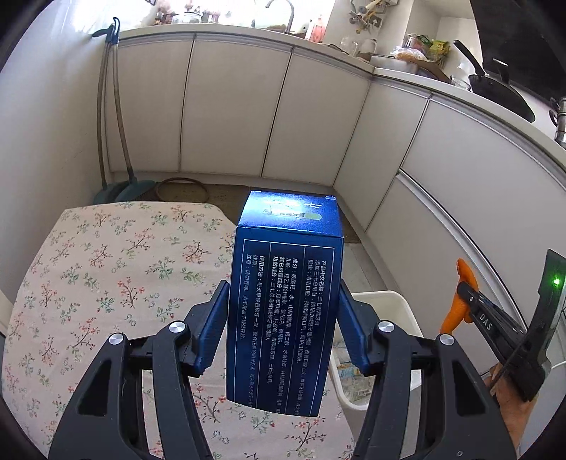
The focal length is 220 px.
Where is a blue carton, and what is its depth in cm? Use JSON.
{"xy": [283, 301], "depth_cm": 10.3}
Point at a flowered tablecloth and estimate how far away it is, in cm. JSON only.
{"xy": [106, 283], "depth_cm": 28.5}
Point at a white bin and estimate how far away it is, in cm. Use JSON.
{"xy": [400, 304], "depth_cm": 42.7}
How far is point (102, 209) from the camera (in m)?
0.389
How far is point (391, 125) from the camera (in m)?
0.738
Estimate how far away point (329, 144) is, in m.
1.022
